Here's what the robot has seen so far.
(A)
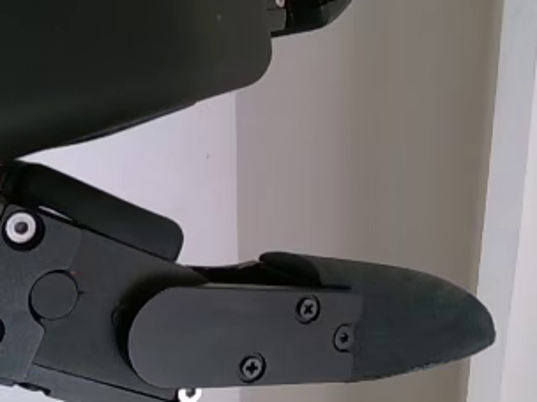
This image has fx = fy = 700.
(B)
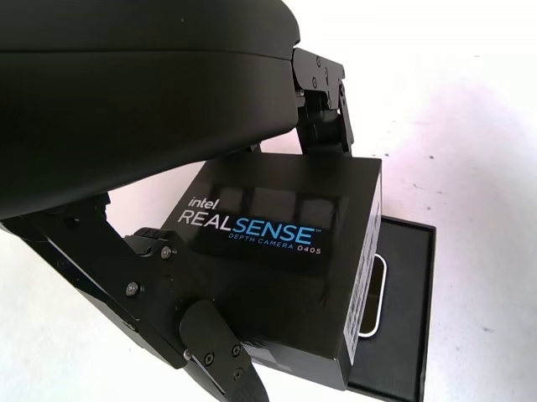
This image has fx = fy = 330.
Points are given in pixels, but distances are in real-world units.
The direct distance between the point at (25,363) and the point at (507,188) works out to 35 centimeters.
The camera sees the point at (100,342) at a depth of 21 centimeters.
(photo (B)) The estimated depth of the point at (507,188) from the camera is 23 centimeters.
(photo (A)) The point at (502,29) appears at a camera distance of 26 centimeters.
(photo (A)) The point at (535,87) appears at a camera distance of 28 centimeters.
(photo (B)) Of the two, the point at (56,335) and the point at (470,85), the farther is the point at (470,85).
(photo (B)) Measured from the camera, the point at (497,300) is 19 centimeters away.
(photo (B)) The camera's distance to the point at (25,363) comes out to 21 centimeters.
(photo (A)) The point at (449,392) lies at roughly 32 centimeters from the camera.
